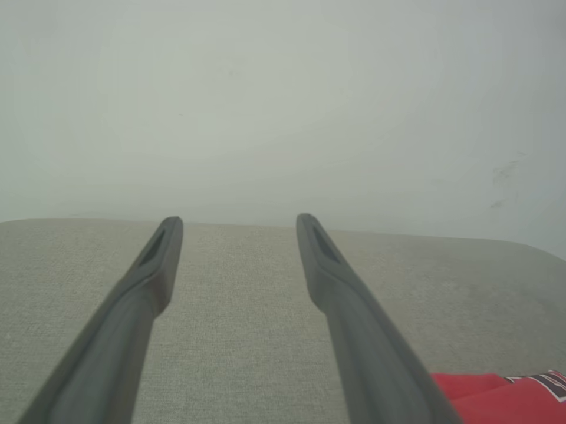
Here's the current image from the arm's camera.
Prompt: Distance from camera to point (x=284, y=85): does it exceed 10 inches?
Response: Yes

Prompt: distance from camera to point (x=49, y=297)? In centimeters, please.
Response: Its depth is about 28.5 centimeters.

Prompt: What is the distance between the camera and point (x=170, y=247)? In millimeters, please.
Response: The camera is 87 millimeters from point (x=170, y=247).

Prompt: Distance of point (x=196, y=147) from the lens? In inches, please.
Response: 25.0 inches.

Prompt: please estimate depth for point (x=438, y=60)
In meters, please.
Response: 0.651 meters from the camera.

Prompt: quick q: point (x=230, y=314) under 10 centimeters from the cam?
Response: No

